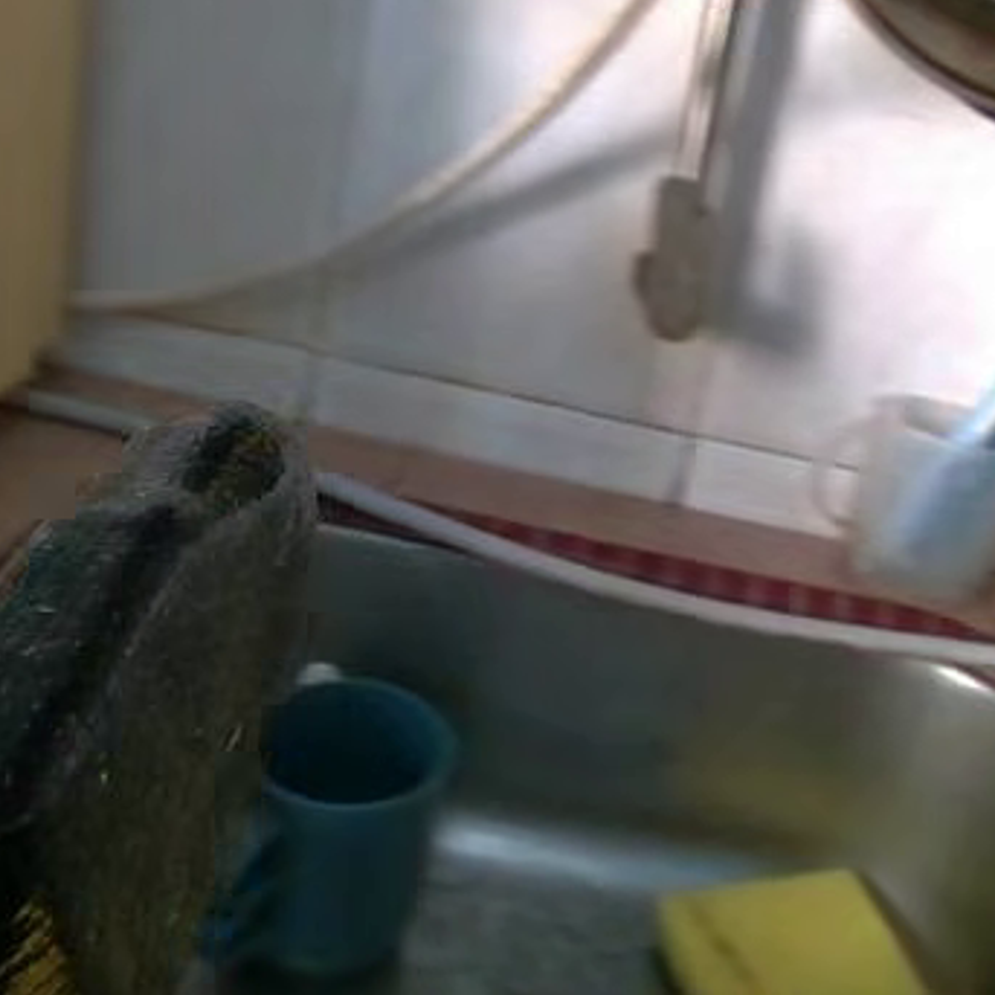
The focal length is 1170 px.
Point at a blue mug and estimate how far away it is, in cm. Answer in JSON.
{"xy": [346, 819], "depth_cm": 42.0}
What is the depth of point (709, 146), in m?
0.517
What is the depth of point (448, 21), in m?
0.537
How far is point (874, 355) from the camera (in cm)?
56.4
